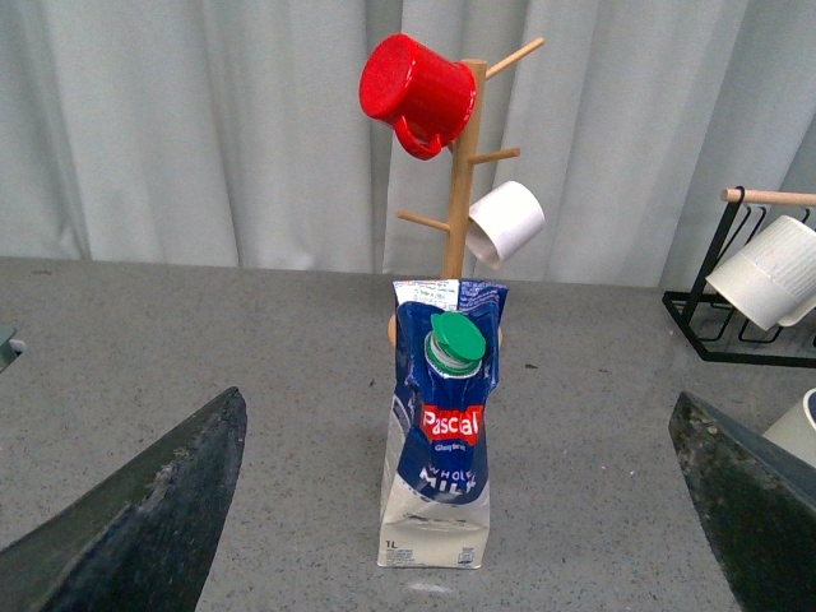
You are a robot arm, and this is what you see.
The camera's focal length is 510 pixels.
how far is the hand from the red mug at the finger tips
13.2 inches

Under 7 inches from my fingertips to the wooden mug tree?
nope

